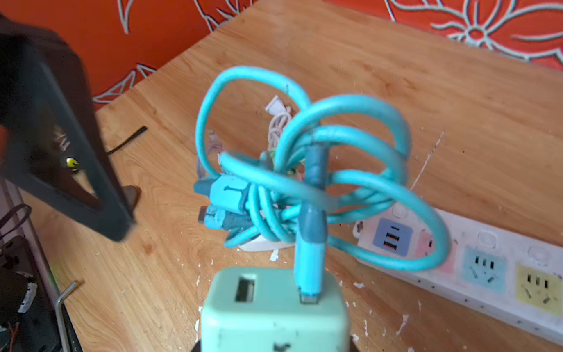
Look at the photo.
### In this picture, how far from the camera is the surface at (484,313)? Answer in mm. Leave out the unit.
267

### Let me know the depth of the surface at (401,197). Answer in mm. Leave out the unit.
81

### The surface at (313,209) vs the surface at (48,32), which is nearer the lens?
surface at (313,209)

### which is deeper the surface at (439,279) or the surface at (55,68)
surface at (439,279)

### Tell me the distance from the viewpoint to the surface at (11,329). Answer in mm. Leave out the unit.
316

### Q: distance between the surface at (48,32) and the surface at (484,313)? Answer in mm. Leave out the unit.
381

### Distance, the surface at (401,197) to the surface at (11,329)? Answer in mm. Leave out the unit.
467

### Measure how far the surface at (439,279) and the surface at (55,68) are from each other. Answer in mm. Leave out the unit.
320

